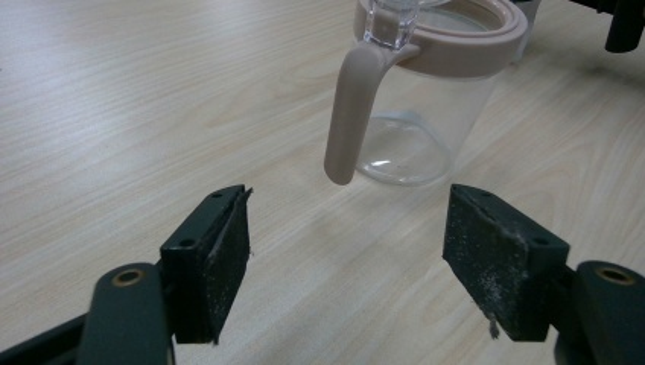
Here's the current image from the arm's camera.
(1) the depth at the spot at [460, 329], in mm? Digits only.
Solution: 147
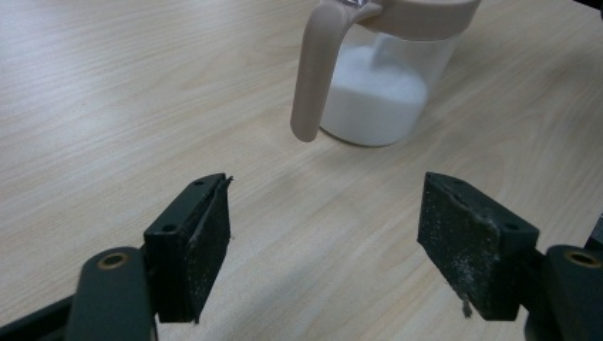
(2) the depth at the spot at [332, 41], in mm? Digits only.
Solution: 129
